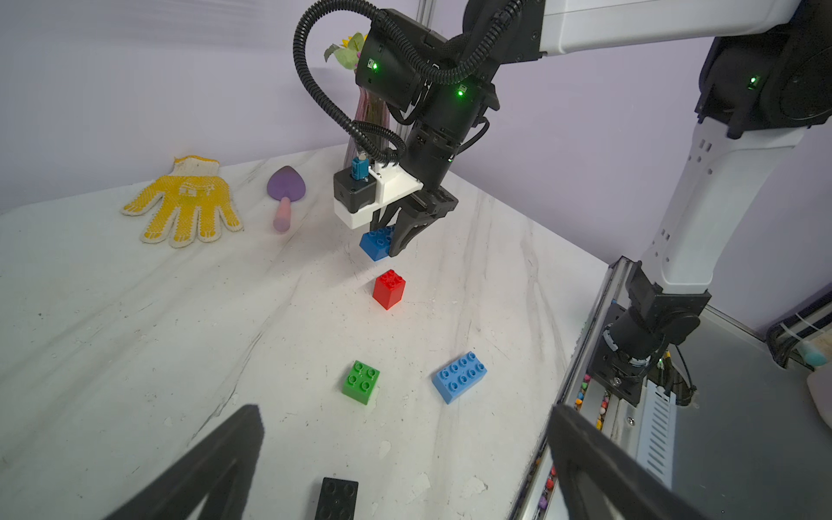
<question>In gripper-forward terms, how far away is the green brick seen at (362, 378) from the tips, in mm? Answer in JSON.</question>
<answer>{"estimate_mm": 176}</answer>
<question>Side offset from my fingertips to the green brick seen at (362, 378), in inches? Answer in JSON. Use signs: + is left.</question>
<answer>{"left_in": 2.2}</answer>
